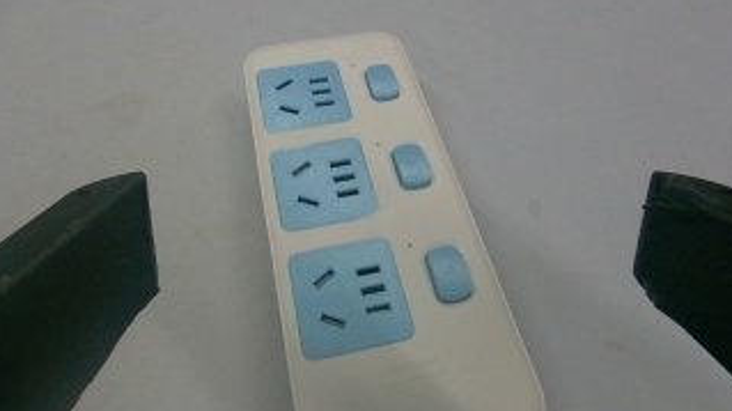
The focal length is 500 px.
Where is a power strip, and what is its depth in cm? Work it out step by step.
Position in the image: (377, 237)
Edges: (273, 259), (475, 228)
Size in the image = sqrt((475 - 273)^2 + (259 - 228)^2) = 204 px
Physical size: about 6.8 cm
Depth = focal length * physical size / size in the image = 500 * 6.8 / 204 = 16.7 cm
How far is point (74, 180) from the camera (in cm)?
21.0
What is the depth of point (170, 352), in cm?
17.2
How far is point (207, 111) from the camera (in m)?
0.232
